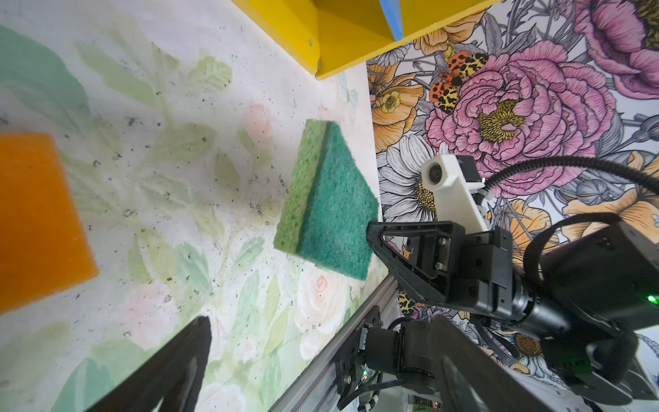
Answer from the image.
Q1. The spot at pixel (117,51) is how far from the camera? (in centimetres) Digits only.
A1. 15.3

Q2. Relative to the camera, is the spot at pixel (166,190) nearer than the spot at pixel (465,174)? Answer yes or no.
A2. yes

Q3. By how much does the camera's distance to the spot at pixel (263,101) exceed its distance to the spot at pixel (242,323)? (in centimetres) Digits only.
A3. 5.7

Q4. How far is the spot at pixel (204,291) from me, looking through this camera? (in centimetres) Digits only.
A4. 18.8

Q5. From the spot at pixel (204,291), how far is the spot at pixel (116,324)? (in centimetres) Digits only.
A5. 5.6

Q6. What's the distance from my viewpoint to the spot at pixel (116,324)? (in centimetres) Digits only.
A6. 13.9

